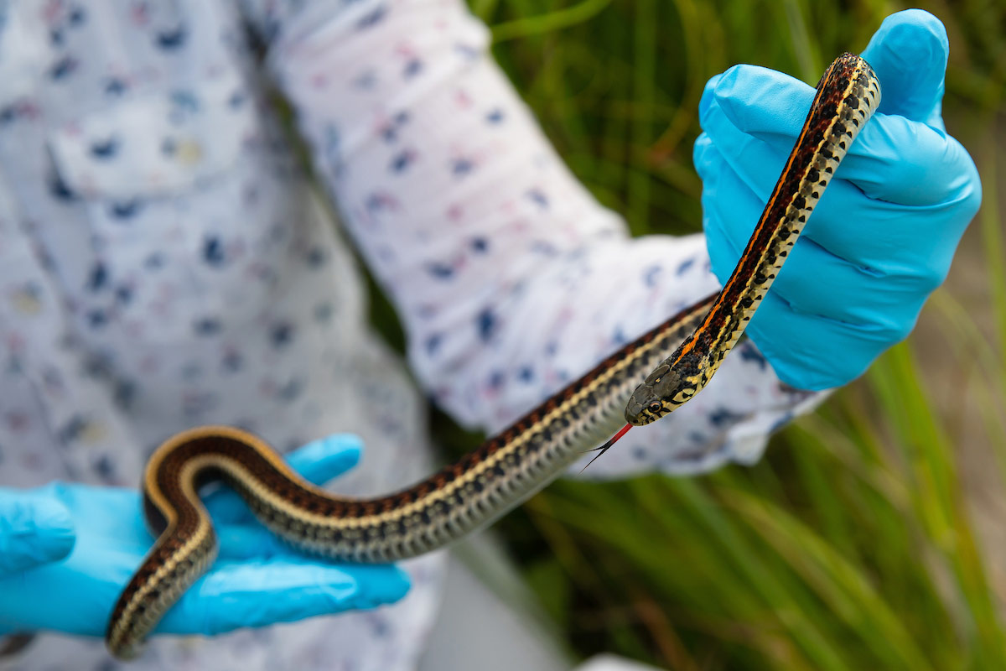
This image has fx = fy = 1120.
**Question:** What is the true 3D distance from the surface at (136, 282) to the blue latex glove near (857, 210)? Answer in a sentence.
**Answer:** The surface at (136, 282) and the blue latex glove near (857, 210) sit about 11.6 inches from each other.

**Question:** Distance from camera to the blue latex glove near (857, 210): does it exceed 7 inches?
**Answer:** yes

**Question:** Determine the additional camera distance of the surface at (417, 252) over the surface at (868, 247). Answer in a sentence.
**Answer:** The distance from the camera to the surface at (417, 252) exceeds that to the surface at (868, 247) by 5.8 inches.

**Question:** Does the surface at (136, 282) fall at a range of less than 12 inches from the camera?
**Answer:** no

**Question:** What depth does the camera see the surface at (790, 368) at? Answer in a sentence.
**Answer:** The picture puts the surface at (790, 368) at a depth of 14.1 inches.

